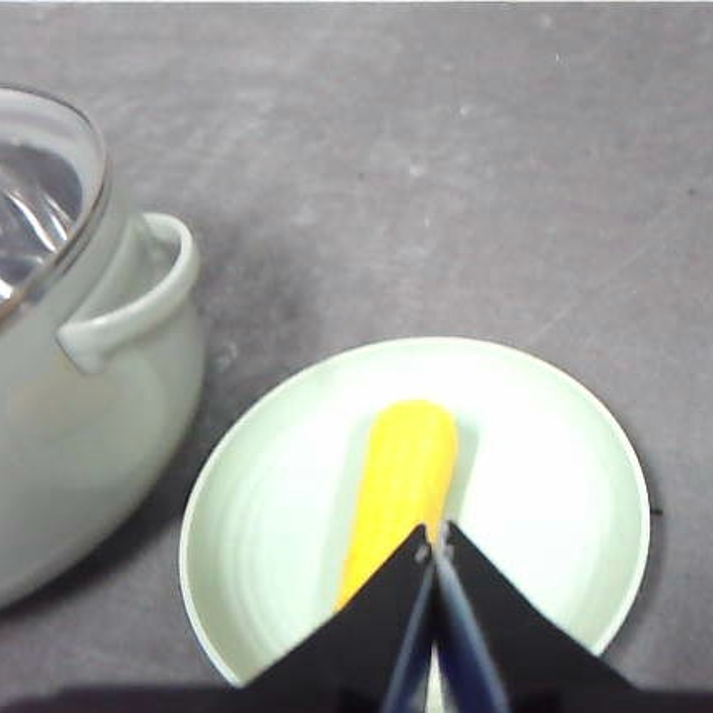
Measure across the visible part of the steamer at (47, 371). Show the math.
Actual size ≈ 22.7 cm
Edge pixels: (47, 95), (47, 582)
Apparent size = 582 − 95 = 487 px
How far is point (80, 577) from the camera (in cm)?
35.0
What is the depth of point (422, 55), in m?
0.657
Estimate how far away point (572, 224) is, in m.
0.484
